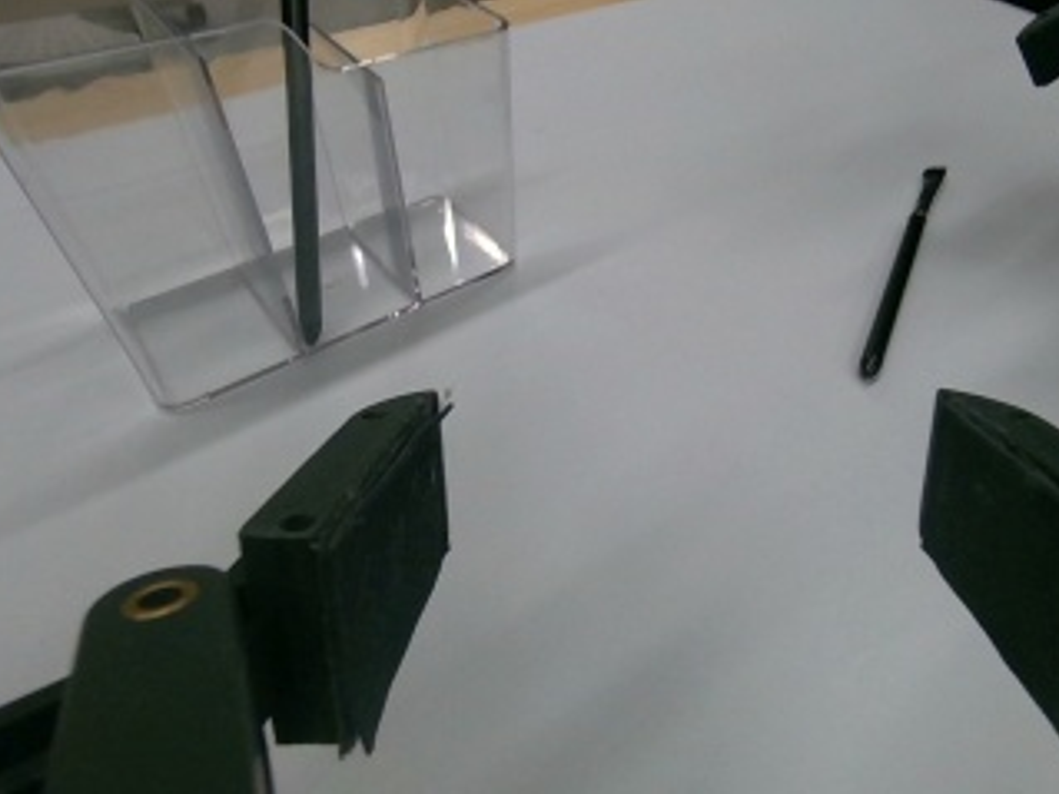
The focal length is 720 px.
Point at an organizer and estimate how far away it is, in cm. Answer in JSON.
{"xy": [267, 174], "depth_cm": 18.6}
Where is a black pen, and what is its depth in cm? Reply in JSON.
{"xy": [871, 360], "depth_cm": 23.9}
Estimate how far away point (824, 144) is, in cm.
34.6
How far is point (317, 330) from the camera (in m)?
0.227
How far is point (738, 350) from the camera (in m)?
0.245
